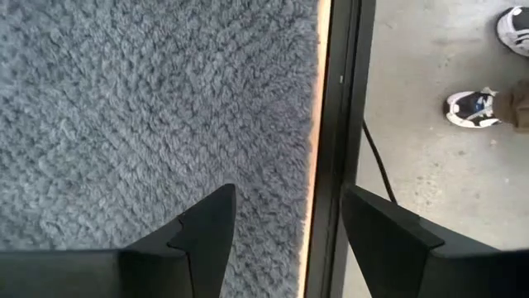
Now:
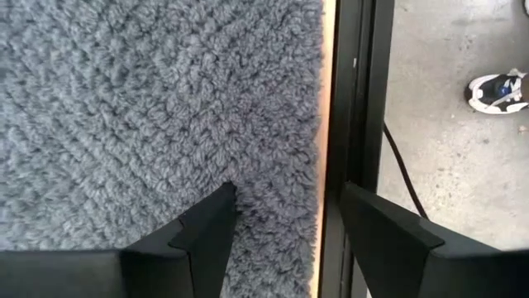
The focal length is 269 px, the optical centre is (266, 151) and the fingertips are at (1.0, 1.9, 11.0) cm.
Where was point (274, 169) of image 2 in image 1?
[278, 158]
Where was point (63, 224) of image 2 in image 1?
[99, 201]
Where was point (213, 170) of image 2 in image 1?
[224, 157]
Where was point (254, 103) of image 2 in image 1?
[263, 105]
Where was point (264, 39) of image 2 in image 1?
[275, 58]
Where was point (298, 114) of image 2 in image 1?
[299, 116]
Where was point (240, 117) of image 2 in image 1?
[251, 116]
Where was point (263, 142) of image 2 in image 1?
[270, 137]
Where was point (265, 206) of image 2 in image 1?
[270, 189]
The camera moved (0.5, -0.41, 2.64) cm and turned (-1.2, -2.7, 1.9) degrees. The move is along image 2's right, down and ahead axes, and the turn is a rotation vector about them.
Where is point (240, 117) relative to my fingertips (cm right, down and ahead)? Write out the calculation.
Match in image 1: (251, 116)
Lens distortion: small, but the point shifts too little to triangulate reliably
Depth: about 10.1 cm
Right of the camera = (x - centre x) * depth / focal length = (240 - 266) * 10.1 / 269 = -1.0 cm
Down from the camera = (y - centre y) * depth / focal length = (117 - 151) * 10.1 / 269 = -1.3 cm
From the fingertips = (right, down, depth) - fingertips = (-1.0, -1.3, 10.1) - (1.0, 1.9, 11.0) = (-2.0, -3.2, -0.9) cm
Would the fingertips close on that exact spot? no
